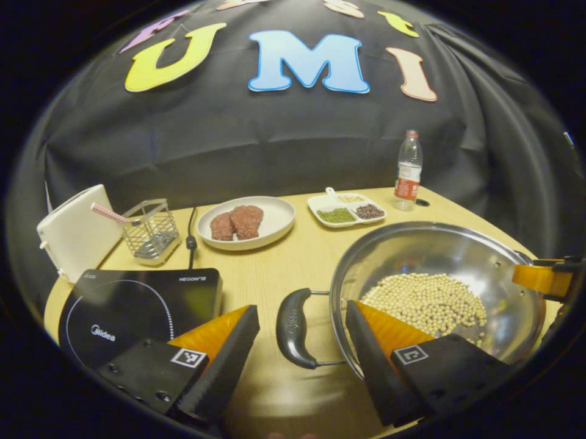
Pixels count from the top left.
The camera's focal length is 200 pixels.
<question>Camera-wise, point (411, 314) or the steel pot at pixel (442, 262), which is closer? Answer in a sentence.</question>
<answer>Measured from the camera, the closer of point (411, 314) and the steel pot at pixel (442, 262) is point (411, 314).</answer>
<question>what depth is the black induction cooktop at pixel (140, 305) at
Answer in a sentence.</question>
<answer>The distance from the camera to the black induction cooktop at pixel (140, 305) is 153 mm.</answer>
<question>Kindly provide the distance between the steel pot at pixel (442, 262) and the black induction cooktop at pixel (140, 305). Answer in a sentence.</question>
<answer>The vector from the steel pot at pixel (442, 262) to the black induction cooktop at pixel (140, 305) has a length of 407 mm.</answer>
<question>nearer the camera? point (194, 188) or point (401, 182)
Answer in a sentence.</question>
<answer>Checking point (194, 188) against point (401, 182), the one with less depth is point (401, 182).</answer>
